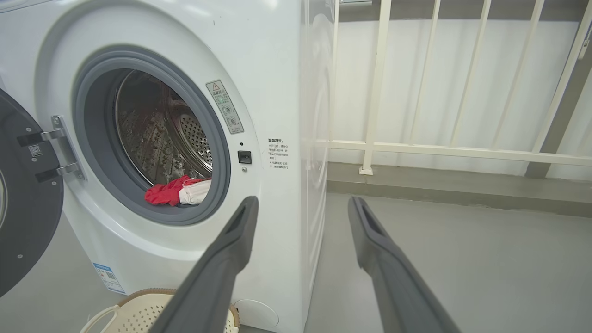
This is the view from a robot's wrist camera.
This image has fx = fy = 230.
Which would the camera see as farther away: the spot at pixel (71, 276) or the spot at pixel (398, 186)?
the spot at pixel (398, 186)
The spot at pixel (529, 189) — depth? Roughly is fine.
99 cm
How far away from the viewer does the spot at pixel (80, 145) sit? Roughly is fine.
44 cm
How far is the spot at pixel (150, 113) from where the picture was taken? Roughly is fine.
66 cm
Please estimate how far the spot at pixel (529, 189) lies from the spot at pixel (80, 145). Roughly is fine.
163 cm
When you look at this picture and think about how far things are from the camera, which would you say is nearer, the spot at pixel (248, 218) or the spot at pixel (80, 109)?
the spot at pixel (248, 218)
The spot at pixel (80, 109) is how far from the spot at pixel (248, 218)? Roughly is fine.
51 cm
